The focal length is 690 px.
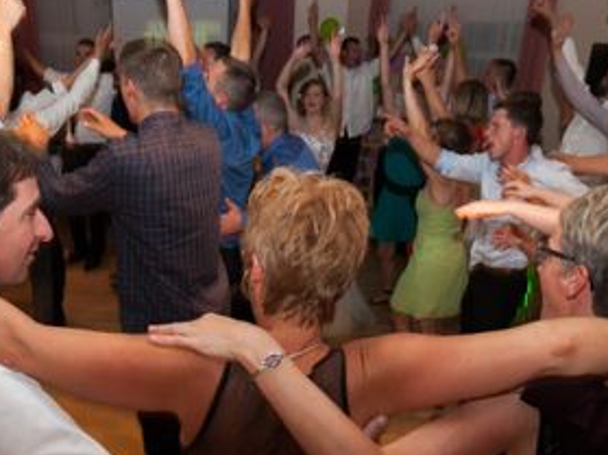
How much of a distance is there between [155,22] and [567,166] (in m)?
7.59

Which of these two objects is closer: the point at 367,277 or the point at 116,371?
the point at 116,371

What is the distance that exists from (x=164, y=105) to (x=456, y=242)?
74.3 inches

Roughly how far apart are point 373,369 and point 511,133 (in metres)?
2.15

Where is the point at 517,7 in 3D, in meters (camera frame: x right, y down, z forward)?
(2.01, -2.04, 7.26)

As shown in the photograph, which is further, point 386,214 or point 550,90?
point 550,90

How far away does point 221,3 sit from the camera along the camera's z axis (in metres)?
9.30

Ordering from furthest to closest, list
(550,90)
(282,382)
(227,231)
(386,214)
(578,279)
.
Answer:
(550,90)
(386,214)
(227,231)
(578,279)
(282,382)

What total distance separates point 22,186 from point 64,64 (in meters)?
9.30

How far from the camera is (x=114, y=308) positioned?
487 centimetres

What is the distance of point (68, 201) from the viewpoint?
235 cm

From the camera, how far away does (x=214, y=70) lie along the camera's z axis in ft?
11.6

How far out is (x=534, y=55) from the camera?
7117mm

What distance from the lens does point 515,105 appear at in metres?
3.09

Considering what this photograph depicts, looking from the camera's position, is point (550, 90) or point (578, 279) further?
point (550, 90)

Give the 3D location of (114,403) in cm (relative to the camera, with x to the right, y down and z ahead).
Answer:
(-30, 28, 106)

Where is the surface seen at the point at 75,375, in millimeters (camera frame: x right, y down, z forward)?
(-359, 232, 1037)

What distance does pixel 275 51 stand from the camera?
939 centimetres

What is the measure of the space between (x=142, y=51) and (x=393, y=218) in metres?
3.02

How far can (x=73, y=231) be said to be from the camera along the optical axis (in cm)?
581

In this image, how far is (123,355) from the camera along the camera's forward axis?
103 cm

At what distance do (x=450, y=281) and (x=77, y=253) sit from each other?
353cm

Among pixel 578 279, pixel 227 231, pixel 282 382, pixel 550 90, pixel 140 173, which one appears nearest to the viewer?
pixel 282 382
